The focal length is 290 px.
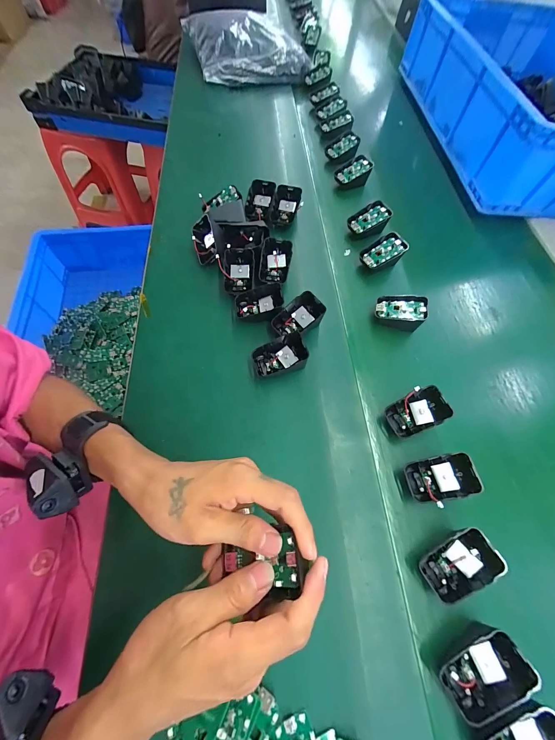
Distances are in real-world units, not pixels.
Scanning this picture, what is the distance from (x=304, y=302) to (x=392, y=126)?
2.342 ft

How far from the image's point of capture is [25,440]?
0.969 ft

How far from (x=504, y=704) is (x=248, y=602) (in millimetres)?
241

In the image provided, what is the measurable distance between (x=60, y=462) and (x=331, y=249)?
1.546ft

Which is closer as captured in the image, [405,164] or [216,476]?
[216,476]

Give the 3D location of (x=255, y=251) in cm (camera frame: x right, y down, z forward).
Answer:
(-3.2, -17.5, 43.3)

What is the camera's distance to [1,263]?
1426 mm

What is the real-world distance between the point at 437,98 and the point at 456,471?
0.862 m

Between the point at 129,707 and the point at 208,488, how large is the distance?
4.79 inches

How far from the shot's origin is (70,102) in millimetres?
1000

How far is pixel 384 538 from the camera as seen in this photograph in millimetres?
301

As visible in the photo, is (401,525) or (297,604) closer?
(297,604)

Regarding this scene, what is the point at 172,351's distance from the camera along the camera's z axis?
39.9 cm

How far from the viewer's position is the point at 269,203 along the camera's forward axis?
0.514 meters

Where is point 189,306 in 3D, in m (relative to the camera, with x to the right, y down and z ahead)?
(-0.128, -0.092, 0.426)

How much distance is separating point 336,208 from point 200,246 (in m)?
0.290

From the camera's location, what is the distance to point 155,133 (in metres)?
0.988

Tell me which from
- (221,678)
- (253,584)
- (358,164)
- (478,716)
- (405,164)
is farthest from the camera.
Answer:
(405,164)

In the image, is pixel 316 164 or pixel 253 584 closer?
pixel 253 584

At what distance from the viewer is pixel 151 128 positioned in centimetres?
98.1

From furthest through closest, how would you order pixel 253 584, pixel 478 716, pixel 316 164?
pixel 316 164
pixel 478 716
pixel 253 584

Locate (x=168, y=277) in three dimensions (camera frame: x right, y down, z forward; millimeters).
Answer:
(-169, -143, 455)

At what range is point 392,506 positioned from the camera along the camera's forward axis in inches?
12.92
